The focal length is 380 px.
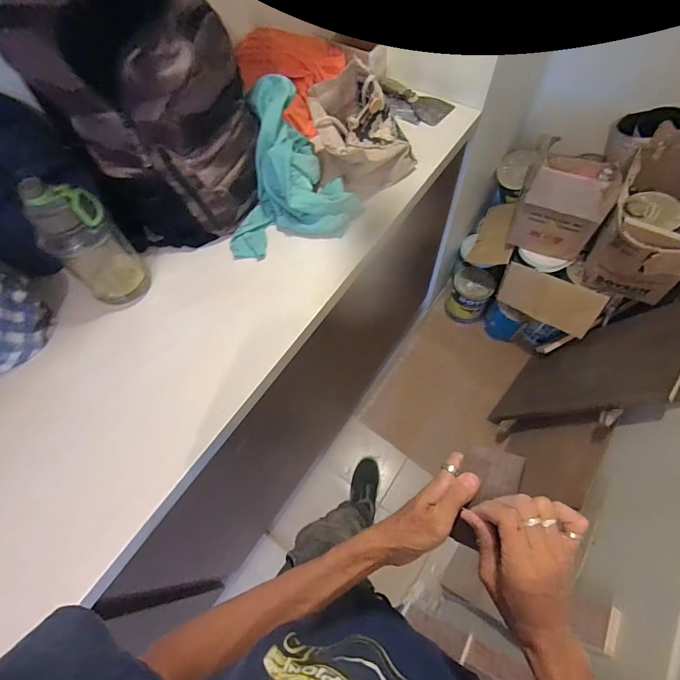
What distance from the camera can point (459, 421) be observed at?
66.54 inches

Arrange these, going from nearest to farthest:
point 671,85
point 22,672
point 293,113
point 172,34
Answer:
point 22,672 < point 172,34 < point 293,113 < point 671,85

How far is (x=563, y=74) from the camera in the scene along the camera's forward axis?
136.9cm

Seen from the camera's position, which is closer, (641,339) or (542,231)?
(641,339)

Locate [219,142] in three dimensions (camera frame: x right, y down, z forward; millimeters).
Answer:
(-219, -360, 689)

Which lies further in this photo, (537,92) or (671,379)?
(537,92)

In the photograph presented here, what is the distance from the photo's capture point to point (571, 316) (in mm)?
1363

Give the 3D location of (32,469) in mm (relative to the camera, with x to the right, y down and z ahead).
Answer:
(-501, 210, 617)

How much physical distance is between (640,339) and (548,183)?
1.775 feet

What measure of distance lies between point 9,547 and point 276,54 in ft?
3.812

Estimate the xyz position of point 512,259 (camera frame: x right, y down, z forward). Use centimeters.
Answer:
(64.2, -30.0, 141.4)

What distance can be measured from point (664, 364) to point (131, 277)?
1259mm

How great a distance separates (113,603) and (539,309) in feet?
4.789

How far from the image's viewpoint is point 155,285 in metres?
0.749

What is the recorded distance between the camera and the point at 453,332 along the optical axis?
172.4 cm

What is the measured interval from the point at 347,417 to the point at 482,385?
60.1 cm

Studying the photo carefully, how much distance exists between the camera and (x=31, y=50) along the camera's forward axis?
53.5 centimetres

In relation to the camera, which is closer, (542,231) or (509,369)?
(542,231)

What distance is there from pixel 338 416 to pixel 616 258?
1.098m

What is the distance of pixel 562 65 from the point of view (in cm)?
135.7

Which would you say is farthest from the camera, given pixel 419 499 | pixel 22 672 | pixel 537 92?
pixel 537 92

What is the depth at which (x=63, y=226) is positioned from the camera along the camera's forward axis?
23.37 inches

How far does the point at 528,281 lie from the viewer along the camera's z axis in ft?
4.576
